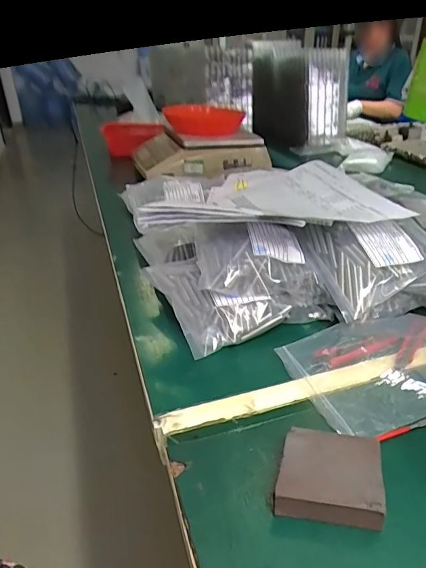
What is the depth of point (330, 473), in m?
0.34
